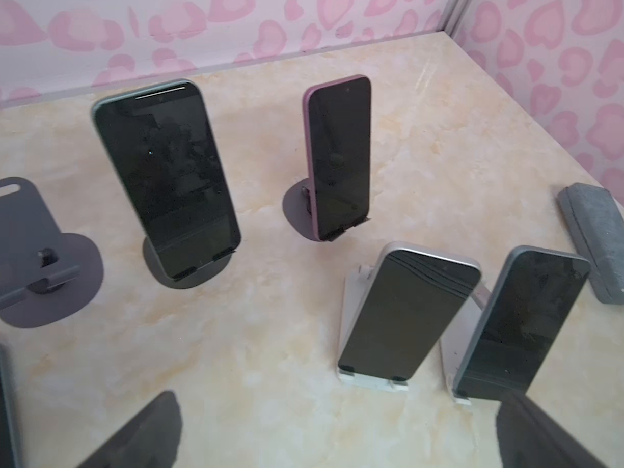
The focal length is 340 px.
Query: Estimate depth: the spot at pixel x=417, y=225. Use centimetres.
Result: Roughly 42.5 cm
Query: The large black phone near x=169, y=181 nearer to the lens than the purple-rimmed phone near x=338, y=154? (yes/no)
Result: Yes
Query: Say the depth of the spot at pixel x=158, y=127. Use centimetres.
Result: Roughly 24.4 cm
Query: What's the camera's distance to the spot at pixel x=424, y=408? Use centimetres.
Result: Roughly 32.5 cm
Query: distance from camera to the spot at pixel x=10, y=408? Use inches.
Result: Roughly 11.0 in
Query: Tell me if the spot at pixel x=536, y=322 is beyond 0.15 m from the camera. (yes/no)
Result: Yes
